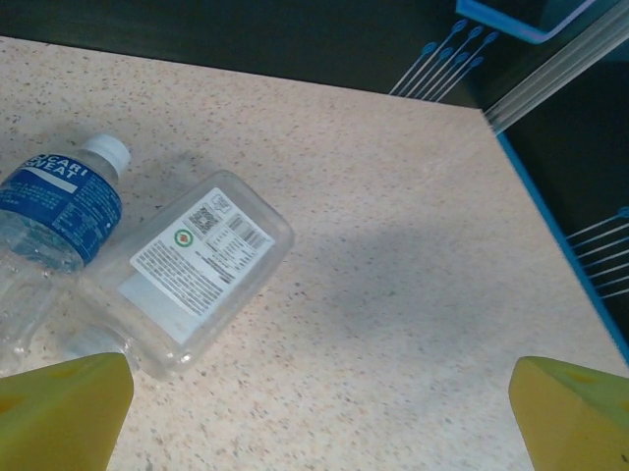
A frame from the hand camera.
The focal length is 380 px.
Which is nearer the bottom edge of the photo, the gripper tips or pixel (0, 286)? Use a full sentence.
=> The gripper tips are nearer the bottom of the photo than pixel (0, 286).
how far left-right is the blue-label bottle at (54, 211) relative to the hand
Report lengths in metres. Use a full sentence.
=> I need to move sideways to line up with the blue-label bottle at (54, 211), and the move is 0.148 m left.
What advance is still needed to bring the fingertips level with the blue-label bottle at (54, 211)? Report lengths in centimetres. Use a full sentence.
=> Ignoring sideways offset, the blue-label bottle at (54, 211) is ahead of the fingertips along the gripper's pointing direction by 12.3 cm.
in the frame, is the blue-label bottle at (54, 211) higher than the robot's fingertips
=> Yes.
